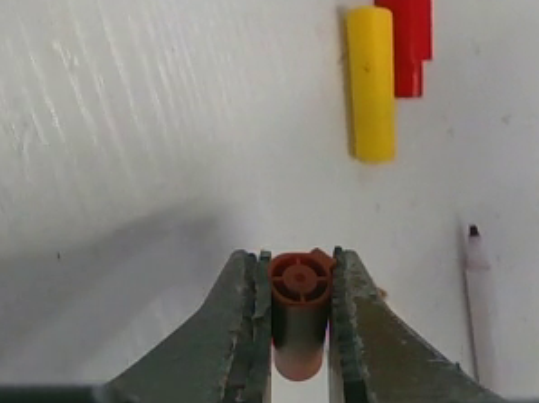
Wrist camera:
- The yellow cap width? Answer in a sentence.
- Measured across, the yellow cap comes to 1.2 cm.
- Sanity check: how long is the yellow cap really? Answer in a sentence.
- Measured along its longest side, the yellow cap is about 4.1 cm.
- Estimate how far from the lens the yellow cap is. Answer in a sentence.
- The estimated depth of the yellow cap from the camera is 18.4 cm.
